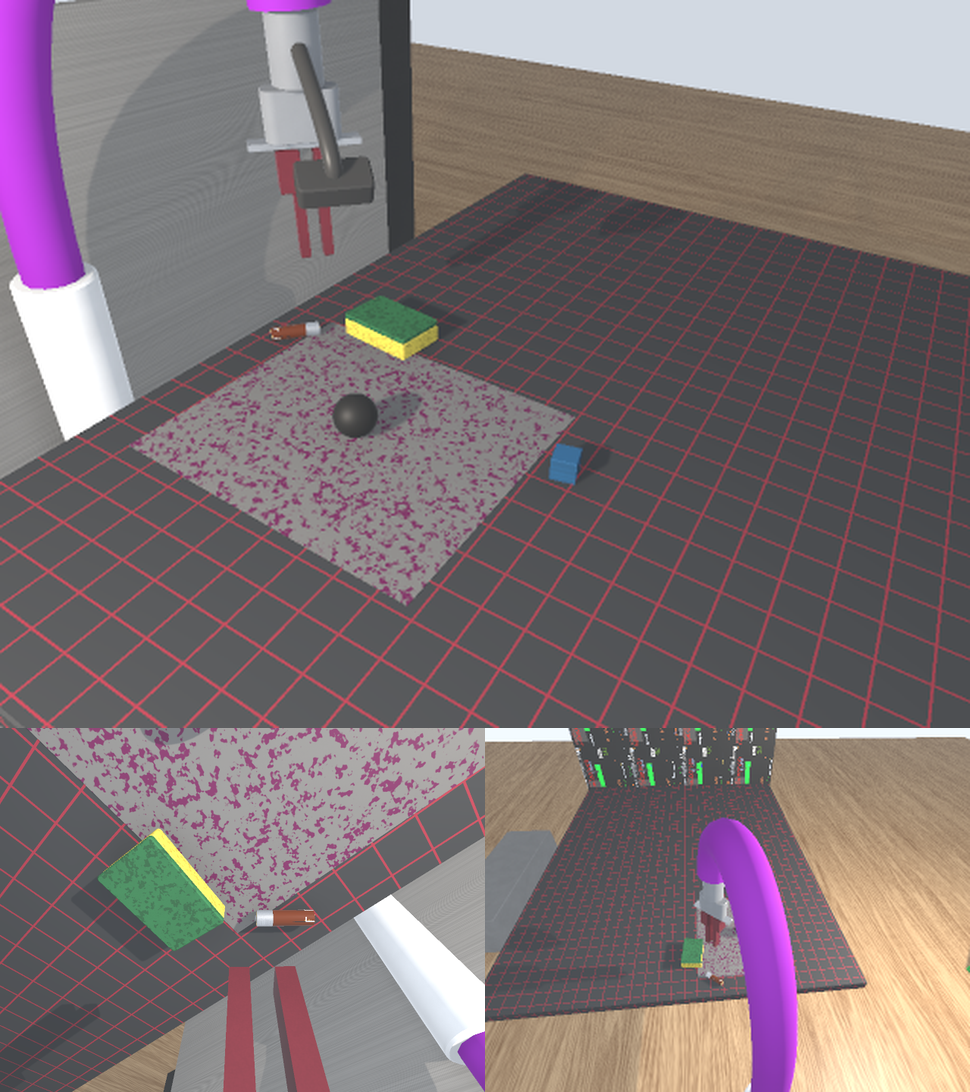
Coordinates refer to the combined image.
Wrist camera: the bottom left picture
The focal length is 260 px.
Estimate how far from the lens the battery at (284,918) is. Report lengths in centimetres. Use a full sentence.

Looking through the camera, the battery at (284,918) is about 22.6 centimetres away.

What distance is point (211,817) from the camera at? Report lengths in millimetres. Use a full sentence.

The camera is separated from point (211,817) by 196 millimetres.

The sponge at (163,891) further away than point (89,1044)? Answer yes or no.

no

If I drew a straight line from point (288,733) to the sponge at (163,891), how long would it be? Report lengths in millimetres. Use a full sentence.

The distance of point (288,733) from the sponge at (163,891) is about 136 millimetres.

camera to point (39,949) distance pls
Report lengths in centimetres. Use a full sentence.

From where the picture was taken, point (39,949) is about 26.2 centimetres away.

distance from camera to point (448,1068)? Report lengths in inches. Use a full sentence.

From the viewpoint of this photo, point (448,1068) is 14.4 inches away.

